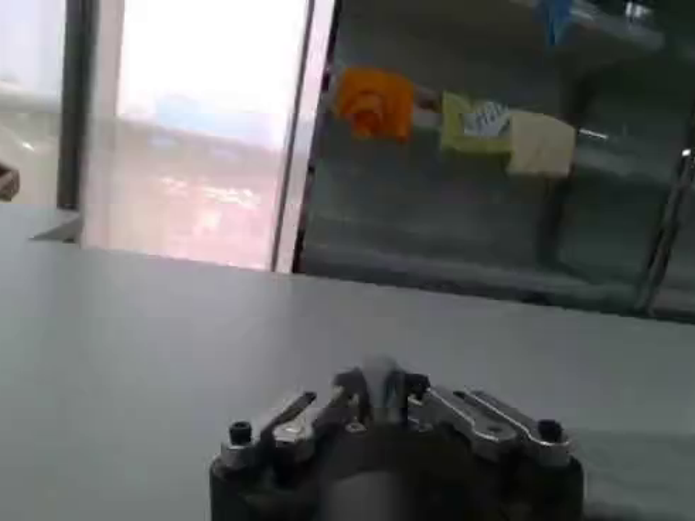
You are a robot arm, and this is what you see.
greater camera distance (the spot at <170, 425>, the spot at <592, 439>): the spot at <592, 439>
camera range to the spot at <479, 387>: 36.2cm
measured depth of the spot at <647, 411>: 37.7cm
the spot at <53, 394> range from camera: 25.6cm
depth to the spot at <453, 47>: 149.1cm
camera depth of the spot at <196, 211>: 164.0cm
